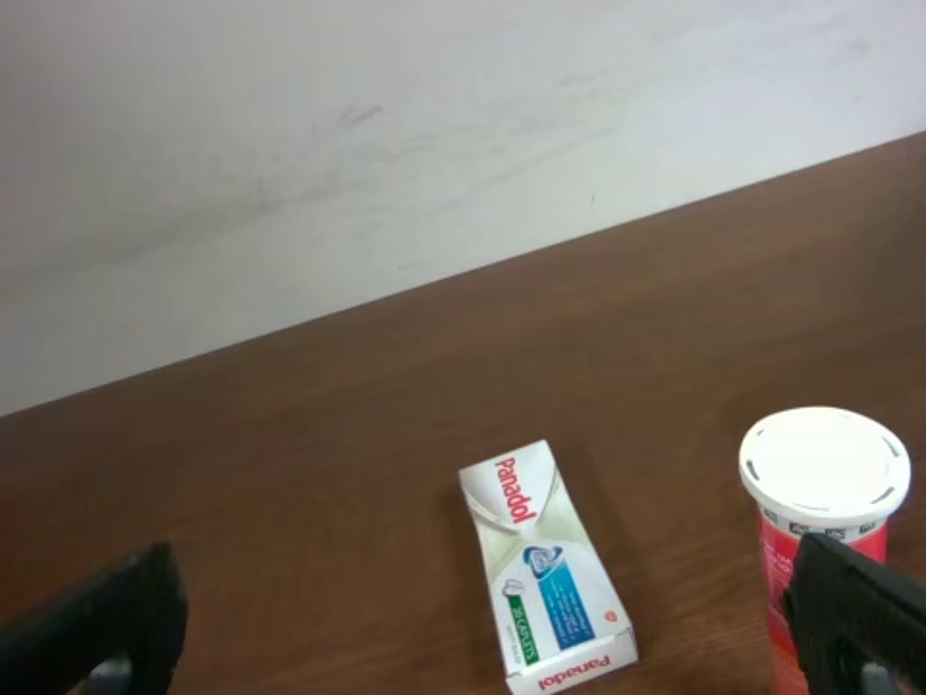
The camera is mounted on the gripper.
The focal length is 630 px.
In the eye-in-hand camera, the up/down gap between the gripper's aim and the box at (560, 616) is 13 centimetres down.
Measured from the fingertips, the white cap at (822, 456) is 9 centimetres away.
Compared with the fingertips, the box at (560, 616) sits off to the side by 3 centimetres to the right.
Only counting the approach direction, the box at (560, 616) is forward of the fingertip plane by 11 centimetres.
